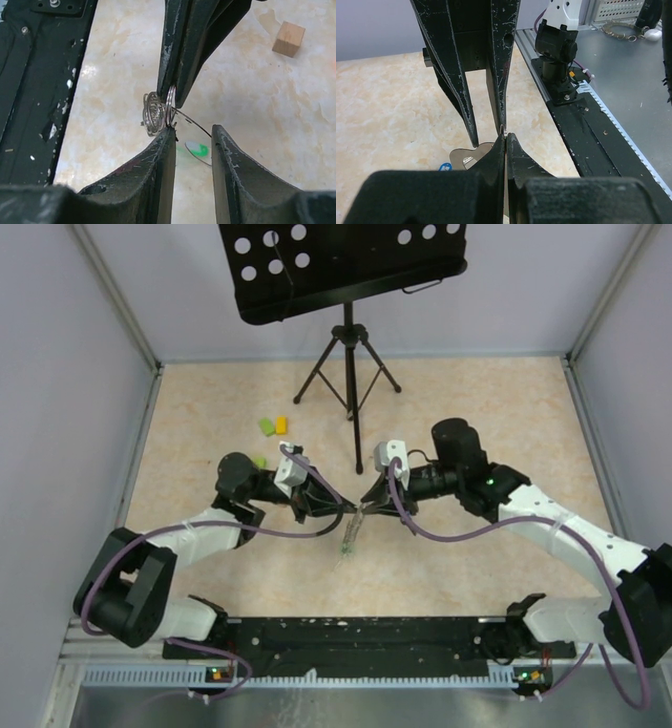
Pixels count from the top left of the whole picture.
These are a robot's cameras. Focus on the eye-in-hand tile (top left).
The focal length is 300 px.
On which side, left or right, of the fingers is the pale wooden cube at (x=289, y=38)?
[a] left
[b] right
b
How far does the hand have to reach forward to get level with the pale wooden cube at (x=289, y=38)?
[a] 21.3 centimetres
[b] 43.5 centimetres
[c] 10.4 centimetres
a
